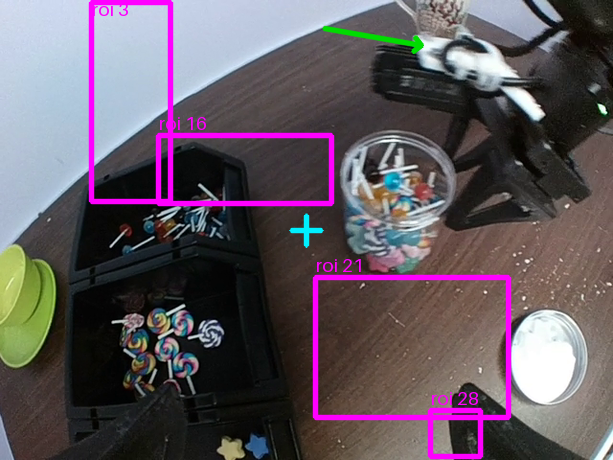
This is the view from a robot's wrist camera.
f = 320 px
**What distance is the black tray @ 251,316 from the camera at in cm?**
About 24.5 cm.

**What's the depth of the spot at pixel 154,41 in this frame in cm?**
About 38.6 cm.

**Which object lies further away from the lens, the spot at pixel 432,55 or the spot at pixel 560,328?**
The spot at pixel 560,328.

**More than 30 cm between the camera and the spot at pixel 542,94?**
No.

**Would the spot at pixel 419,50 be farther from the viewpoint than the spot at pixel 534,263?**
No.

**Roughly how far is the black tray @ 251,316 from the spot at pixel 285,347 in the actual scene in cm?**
About 4.8 cm.

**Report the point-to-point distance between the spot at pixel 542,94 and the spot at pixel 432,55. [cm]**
About 7.3 cm.

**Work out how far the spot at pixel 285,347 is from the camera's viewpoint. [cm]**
About 27.0 cm.

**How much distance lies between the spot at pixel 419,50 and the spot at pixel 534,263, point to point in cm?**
About 24.5 cm.

